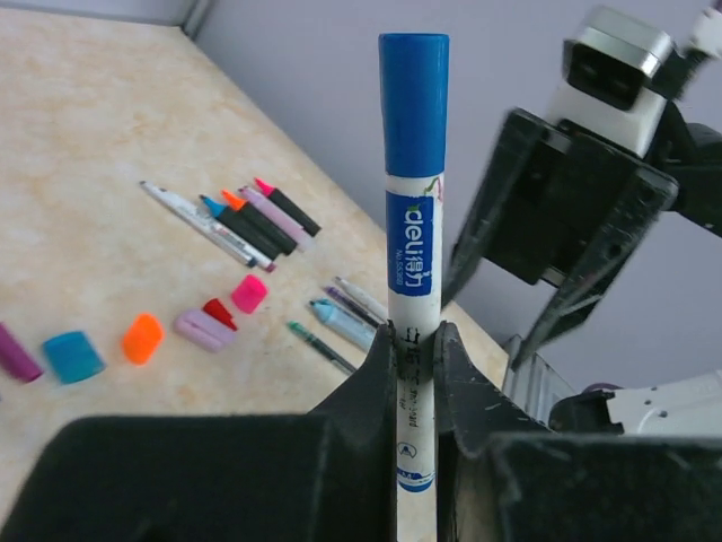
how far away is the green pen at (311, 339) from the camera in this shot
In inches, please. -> 19.2in.
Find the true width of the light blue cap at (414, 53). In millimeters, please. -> 14mm.
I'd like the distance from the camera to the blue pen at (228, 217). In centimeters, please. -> 50.5cm.
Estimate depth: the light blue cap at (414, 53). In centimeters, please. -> 10.1cm.
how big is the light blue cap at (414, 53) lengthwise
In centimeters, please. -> 3.0cm.
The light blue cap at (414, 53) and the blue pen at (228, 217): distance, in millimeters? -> 450mm.
